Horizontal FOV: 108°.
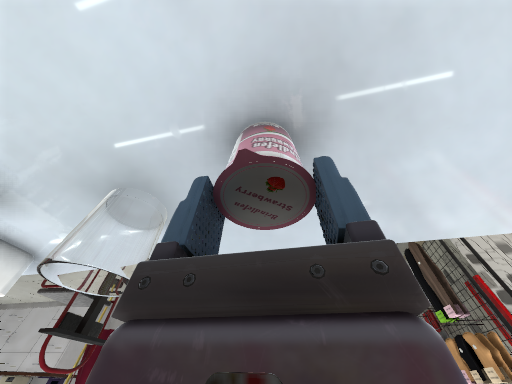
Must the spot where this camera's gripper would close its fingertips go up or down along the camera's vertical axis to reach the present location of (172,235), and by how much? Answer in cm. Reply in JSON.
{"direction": "down", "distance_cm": 2.4}

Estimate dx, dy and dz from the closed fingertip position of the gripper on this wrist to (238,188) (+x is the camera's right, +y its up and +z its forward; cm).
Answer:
(-1.7, 0.0, -1.2)

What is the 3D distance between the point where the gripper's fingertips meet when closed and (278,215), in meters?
0.02

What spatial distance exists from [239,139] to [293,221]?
7.6cm

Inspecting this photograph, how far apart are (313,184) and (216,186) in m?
0.06

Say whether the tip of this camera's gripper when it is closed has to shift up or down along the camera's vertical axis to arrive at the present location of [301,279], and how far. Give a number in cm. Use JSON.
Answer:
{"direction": "down", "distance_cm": 2.9}

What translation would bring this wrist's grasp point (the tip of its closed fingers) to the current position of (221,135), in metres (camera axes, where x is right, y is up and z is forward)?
(-0.036, 0.048, 0.037)

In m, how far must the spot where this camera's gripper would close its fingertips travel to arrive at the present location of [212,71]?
0.09

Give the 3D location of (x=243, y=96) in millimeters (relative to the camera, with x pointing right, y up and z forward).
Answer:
(-10, 74, 146)

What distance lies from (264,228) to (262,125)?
8.2 centimetres

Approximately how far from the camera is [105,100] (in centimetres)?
15.0

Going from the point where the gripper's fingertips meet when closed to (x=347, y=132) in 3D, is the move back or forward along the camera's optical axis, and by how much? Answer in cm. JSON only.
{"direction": "forward", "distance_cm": 3.2}

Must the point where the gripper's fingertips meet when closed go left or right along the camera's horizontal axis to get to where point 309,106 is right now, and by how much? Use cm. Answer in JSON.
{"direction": "right", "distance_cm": 3.7}

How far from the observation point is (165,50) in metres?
0.13

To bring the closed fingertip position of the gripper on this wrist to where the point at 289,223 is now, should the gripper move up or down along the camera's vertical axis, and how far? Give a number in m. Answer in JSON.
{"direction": "down", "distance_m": 0.027}

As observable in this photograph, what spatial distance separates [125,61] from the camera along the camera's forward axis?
0.13 meters

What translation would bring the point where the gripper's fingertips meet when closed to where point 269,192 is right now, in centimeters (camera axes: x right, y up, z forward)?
(0.3, -0.3, -1.0)

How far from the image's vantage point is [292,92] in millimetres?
143

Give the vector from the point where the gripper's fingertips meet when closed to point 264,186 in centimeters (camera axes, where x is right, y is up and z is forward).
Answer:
(0.0, 0.1, -1.3)

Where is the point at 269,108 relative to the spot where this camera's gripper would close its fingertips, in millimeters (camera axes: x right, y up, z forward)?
(5, 65, 20)
